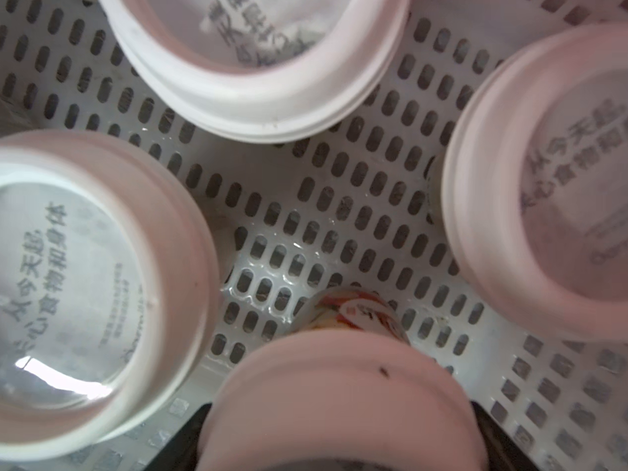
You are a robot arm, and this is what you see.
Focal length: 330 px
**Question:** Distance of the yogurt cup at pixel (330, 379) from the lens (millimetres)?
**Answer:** 63

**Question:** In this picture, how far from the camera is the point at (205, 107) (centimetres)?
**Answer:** 7.6

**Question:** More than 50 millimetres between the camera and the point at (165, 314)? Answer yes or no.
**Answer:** yes

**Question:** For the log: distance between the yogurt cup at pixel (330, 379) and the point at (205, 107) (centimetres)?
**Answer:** 6.0

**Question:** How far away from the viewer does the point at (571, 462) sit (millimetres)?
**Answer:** 111

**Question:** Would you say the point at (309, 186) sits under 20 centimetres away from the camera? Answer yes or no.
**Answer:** yes

